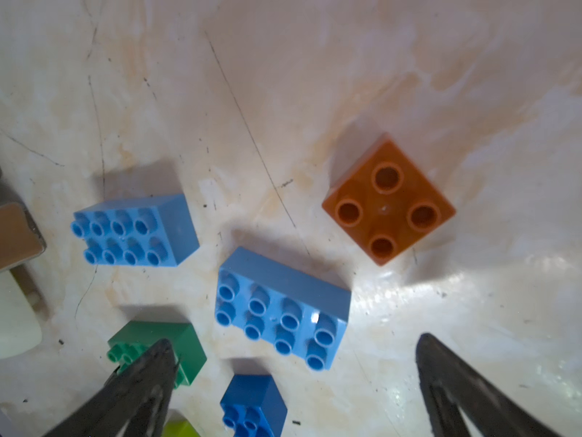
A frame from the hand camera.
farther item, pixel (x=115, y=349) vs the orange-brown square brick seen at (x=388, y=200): Pixel (x=115, y=349).
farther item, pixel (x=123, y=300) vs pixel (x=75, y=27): Pixel (x=123, y=300).
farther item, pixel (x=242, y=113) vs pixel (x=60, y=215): Pixel (x=60, y=215).
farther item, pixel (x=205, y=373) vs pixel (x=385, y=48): Pixel (x=205, y=373).
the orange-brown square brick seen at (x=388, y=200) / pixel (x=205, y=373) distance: 185 mm.
